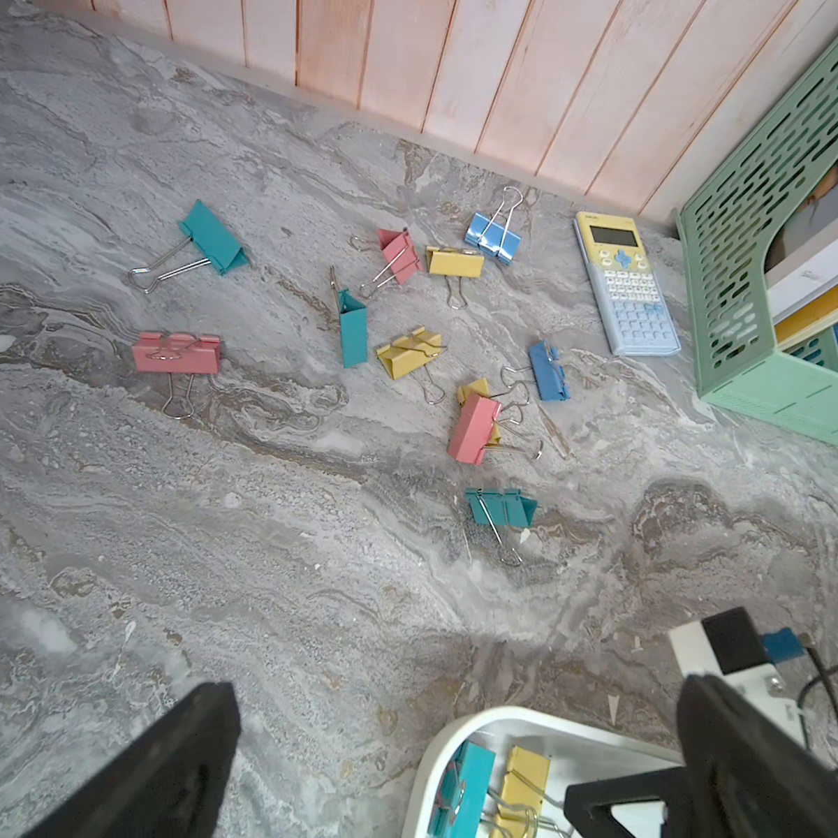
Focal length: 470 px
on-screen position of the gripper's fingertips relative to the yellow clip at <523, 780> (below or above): Above
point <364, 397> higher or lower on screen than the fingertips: Higher
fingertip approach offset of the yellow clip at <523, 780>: 4 in
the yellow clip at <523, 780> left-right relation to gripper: Right
